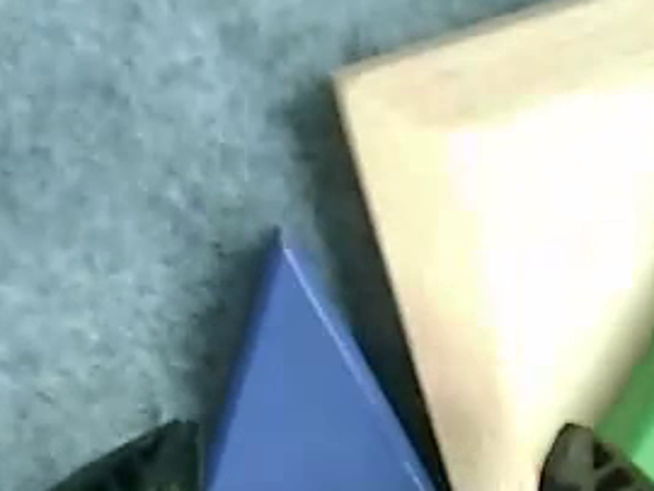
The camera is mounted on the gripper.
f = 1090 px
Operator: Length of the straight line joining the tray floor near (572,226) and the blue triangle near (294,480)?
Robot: 4.5 cm
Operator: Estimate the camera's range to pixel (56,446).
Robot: 13.5 cm
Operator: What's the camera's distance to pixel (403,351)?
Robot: 13.7 cm
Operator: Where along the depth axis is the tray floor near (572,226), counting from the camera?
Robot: 13.1 cm
